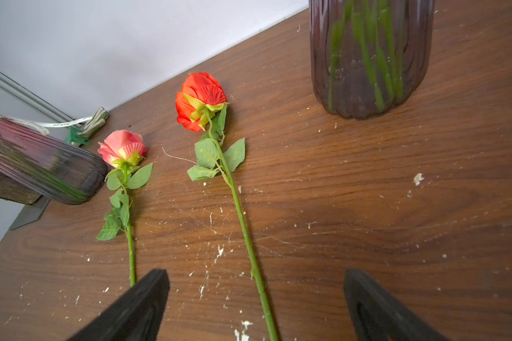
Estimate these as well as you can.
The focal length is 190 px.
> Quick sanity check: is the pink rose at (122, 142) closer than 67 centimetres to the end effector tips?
Yep
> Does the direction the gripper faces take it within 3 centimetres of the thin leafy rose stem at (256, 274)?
Nope
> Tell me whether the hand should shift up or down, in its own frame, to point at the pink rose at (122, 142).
down
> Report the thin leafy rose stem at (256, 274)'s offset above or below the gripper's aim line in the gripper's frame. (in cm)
down by 6.5
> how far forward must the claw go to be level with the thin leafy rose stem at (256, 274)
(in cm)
5.1
